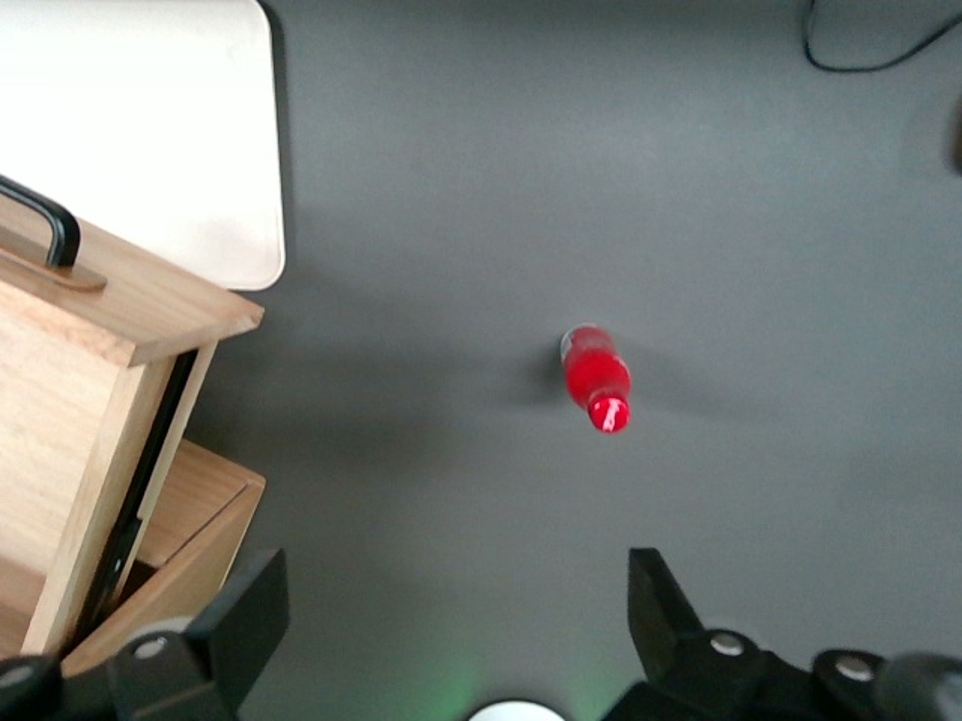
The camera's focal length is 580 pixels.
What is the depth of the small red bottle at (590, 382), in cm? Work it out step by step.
Physical size ≈ 4.9 cm
Opposite edges: (570, 394), (624, 364)
Apparent size = sqrt((624 - 570)^2 + (394 - 364)^2) = 62 px
Distance = focal length * physical size / apparent size = 580 * 4.9 / 62 = 45.8 cm
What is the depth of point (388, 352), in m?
0.60
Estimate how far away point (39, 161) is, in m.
0.56
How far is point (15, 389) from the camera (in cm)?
44.0
